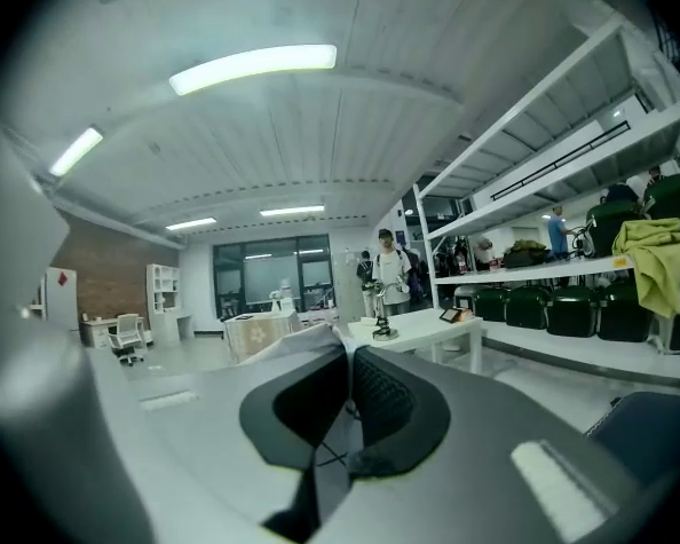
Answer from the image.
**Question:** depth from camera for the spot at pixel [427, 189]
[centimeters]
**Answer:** Roughly 114.5 centimeters.

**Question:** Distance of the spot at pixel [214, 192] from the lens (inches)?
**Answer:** Its depth is about 85.6 inches.

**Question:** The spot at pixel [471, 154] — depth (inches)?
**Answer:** Estimated at 26.6 inches.

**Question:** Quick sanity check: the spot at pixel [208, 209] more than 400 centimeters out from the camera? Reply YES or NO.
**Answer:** NO

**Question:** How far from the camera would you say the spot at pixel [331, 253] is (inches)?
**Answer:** Estimated at 156.9 inches.

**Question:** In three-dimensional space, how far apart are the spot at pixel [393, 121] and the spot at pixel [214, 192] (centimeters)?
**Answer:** Approximately 265.5 centimeters.

